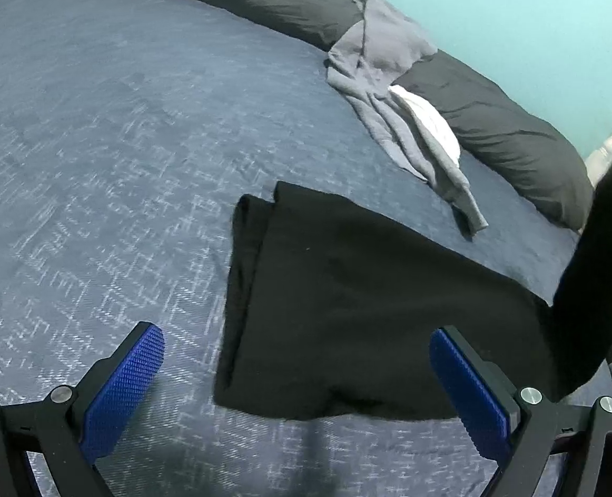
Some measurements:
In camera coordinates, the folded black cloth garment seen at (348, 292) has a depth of 9.3 in.
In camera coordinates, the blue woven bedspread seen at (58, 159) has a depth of 7.5 in.
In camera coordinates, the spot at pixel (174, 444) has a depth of 5.5 in.
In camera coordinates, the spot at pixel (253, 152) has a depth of 12.7 in.
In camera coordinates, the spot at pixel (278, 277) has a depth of 8.2 in.
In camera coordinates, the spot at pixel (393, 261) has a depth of 11.2 in.
